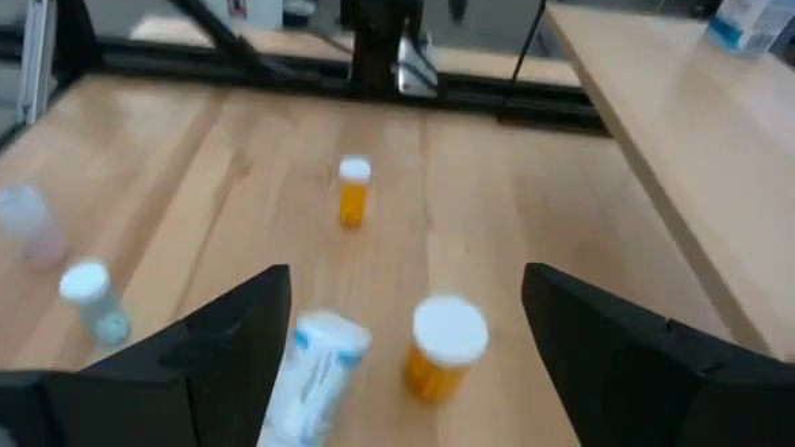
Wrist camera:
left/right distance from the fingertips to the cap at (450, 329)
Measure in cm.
4.0cm to the right.
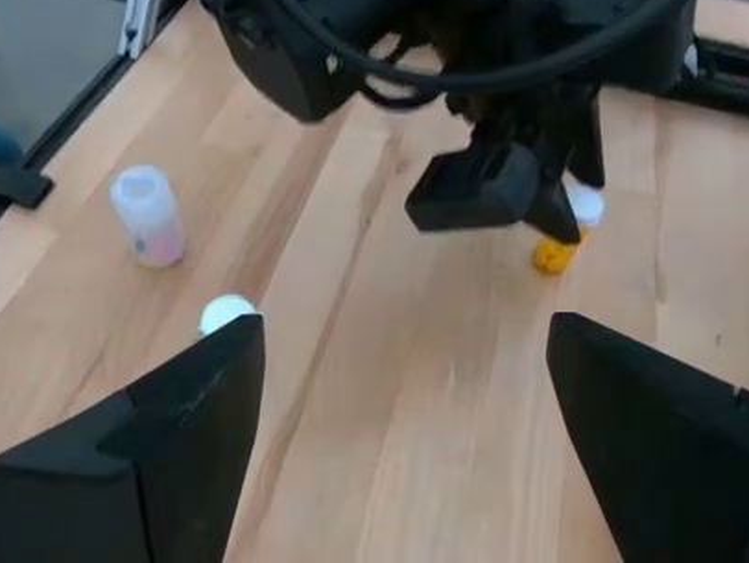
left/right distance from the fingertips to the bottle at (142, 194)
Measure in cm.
12.4cm to the left.
